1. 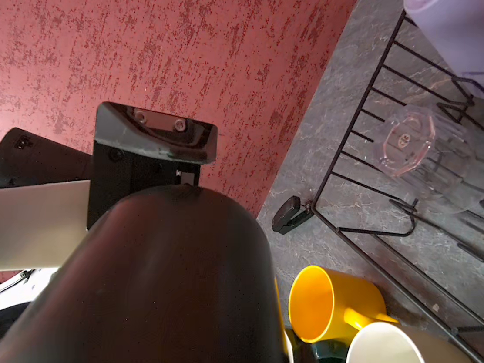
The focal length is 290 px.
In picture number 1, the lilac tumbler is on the right.
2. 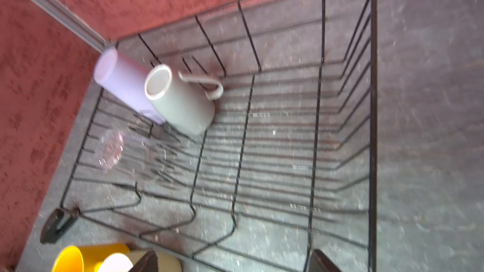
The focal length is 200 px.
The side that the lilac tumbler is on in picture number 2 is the left.
